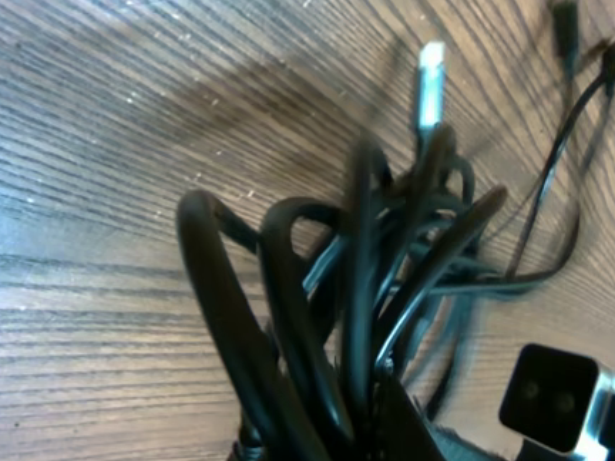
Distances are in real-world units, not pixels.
spatial distance pixel (261, 77) to pixel (284, 288) - 0.097 m
pixel (158, 384) to pixel (321, 137) dist - 0.132 m
straight-line distance pixel (64, 424) to pixel (228, 329) - 0.176 m
